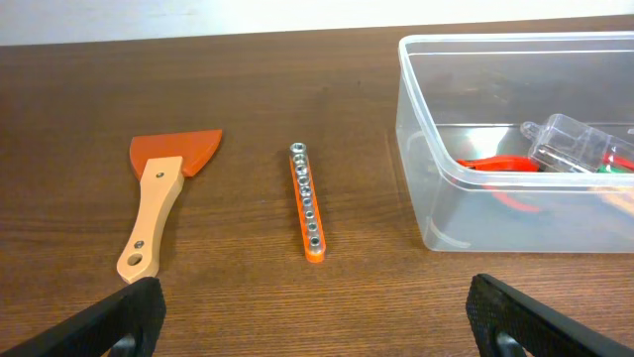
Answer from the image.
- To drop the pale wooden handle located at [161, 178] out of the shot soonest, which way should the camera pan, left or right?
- right
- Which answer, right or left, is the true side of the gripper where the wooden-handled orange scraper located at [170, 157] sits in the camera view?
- left
